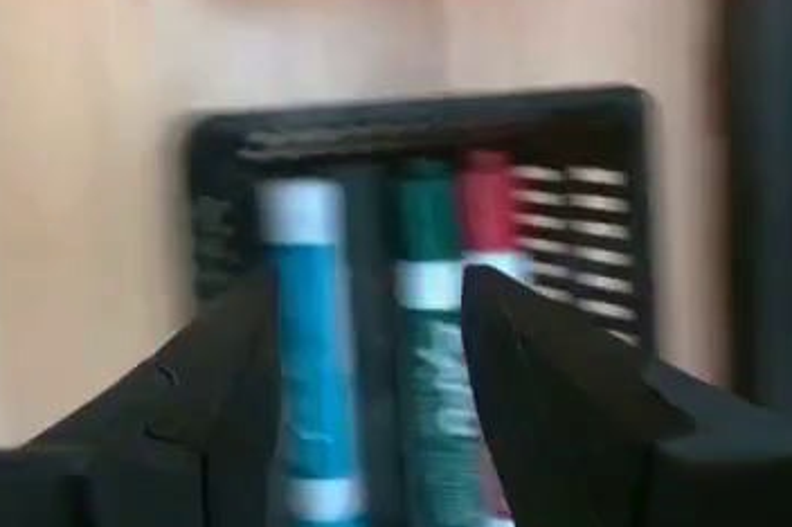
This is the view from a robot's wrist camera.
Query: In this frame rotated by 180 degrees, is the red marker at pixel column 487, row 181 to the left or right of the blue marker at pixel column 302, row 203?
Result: left
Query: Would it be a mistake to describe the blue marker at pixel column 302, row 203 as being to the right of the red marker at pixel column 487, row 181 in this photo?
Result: yes
